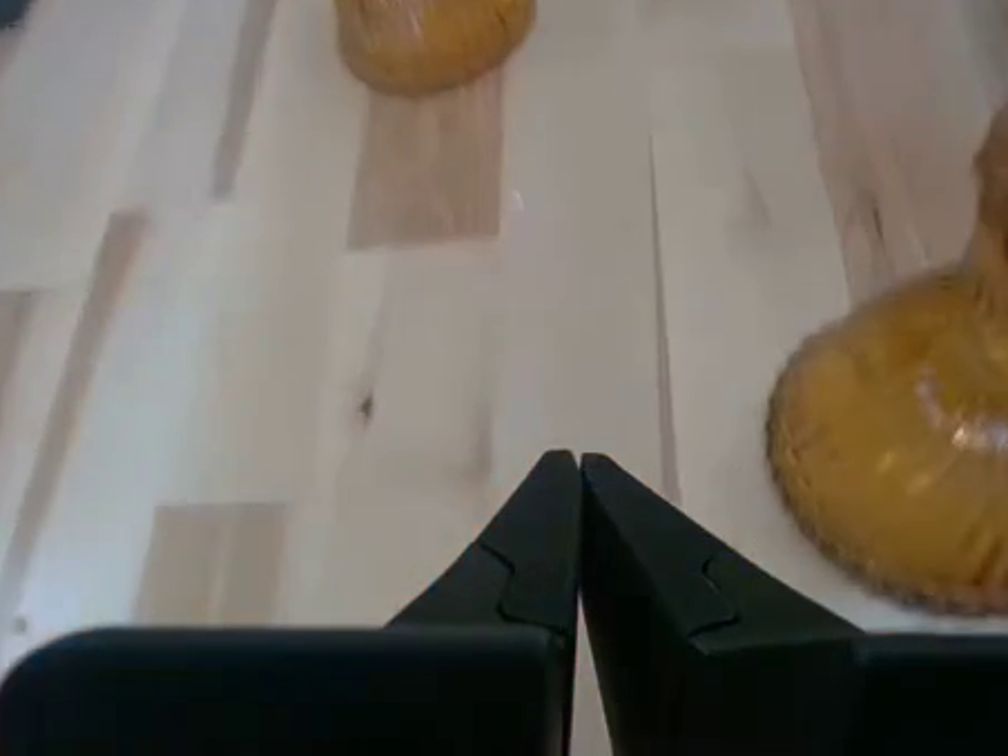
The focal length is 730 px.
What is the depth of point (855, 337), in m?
0.14
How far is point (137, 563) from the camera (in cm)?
18.3
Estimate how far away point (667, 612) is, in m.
0.06
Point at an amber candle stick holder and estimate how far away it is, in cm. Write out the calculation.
Location: (431, 7)
Opposite edges: (340, 24), (529, 24)
Size in pixels = 529 - 340 = 189 px
Physical size: about 6.1 cm
Depth = focal length * physical size / size in pixels = 730 * 6.1 / 189 = 23.6 cm
